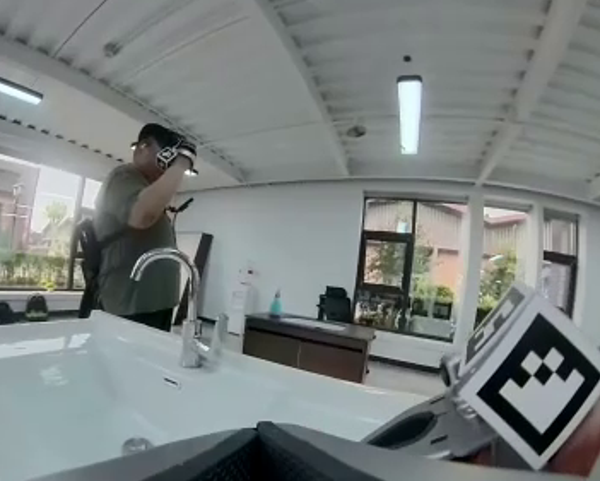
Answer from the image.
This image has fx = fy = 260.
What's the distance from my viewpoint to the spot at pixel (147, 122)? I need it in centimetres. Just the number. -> 260
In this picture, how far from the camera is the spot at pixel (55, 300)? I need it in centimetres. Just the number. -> 265
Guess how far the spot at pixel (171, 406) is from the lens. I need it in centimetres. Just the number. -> 41
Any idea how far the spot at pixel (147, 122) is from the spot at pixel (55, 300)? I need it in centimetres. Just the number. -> 281
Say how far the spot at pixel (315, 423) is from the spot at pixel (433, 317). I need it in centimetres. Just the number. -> 372
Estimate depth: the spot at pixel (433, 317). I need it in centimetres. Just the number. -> 348
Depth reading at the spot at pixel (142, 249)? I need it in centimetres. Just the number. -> 98
